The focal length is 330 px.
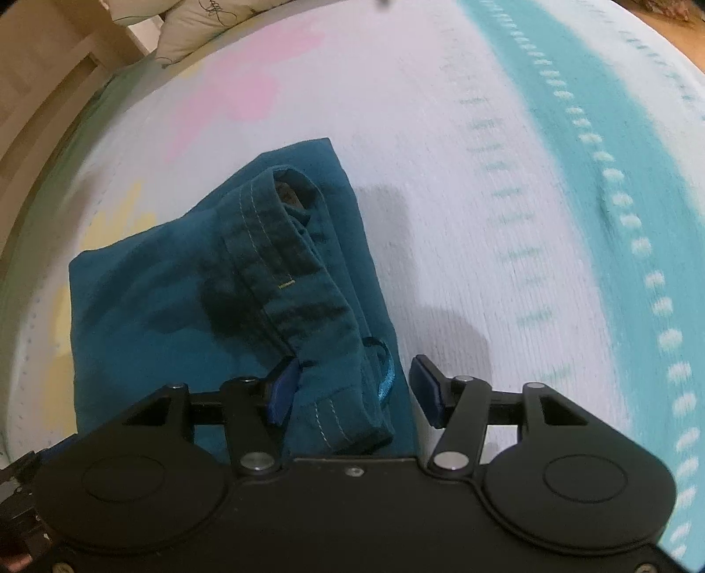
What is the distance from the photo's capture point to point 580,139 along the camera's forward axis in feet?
0.53

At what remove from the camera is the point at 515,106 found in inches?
7.21

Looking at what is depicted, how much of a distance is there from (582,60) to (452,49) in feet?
0.38

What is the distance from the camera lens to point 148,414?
0.07m

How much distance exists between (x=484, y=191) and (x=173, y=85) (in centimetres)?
51.6

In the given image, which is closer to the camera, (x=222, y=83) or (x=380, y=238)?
(x=380, y=238)

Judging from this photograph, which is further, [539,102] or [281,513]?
[539,102]

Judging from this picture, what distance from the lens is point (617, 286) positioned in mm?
133

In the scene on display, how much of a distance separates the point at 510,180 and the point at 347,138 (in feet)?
0.38

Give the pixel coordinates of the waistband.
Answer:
(282,264)

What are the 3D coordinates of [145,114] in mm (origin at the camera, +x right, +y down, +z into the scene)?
(-350, -301, 386)

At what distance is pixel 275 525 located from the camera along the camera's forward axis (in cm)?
4.1

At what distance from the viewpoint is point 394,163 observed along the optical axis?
194mm

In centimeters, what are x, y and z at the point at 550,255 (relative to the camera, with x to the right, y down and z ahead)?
(10.0, -2.3, 15.0)

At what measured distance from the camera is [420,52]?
22.5cm

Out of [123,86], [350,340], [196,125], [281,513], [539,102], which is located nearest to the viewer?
[281,513]

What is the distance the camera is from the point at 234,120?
0.907ft

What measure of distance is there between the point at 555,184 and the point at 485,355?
111mm
